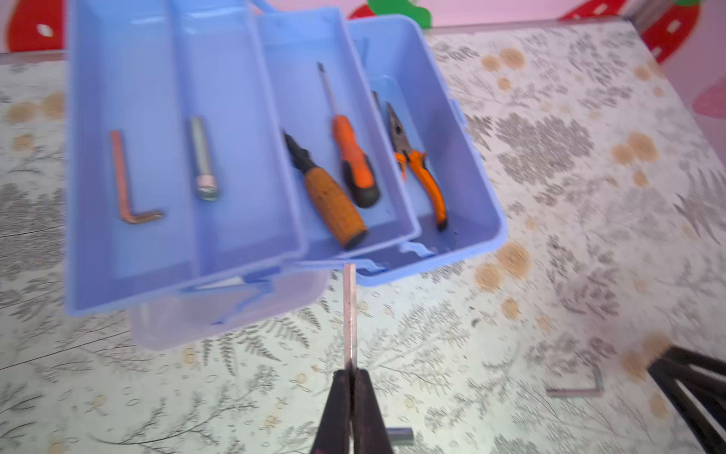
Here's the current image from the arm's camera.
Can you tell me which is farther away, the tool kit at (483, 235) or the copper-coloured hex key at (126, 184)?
The tool kit lies farther out.
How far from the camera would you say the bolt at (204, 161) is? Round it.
17 centimeters or so.
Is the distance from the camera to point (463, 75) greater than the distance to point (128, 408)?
yes
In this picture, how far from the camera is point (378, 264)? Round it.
Somewhere near 20 centimeters.
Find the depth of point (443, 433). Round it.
The depth is 24 centimeters.
